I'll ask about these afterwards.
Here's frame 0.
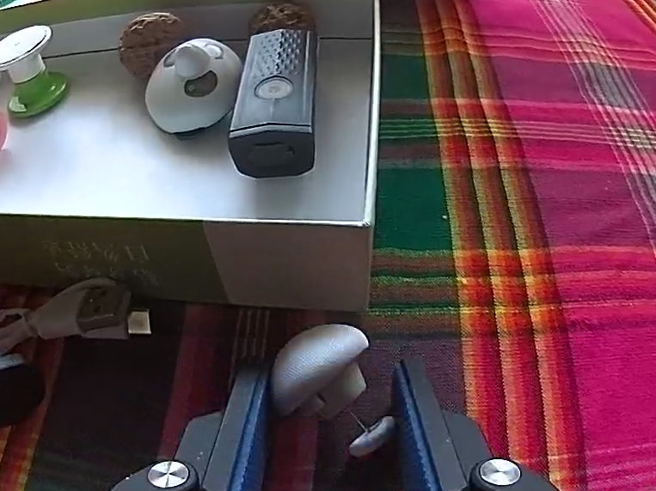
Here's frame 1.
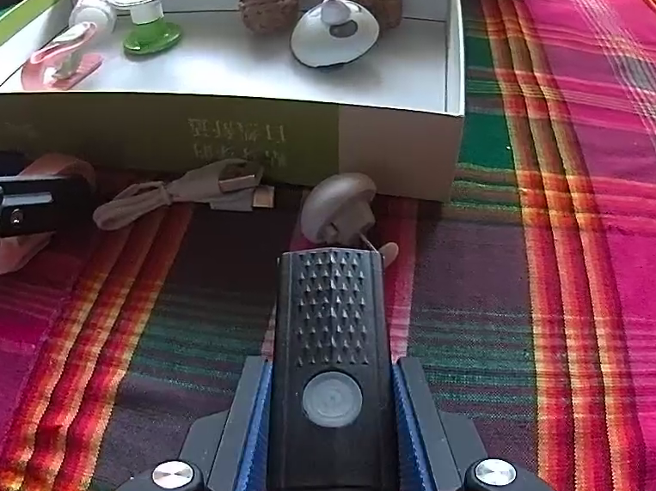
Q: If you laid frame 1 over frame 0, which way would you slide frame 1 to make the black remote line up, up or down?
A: Up
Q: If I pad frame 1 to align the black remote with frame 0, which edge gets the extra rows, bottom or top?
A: Bottom
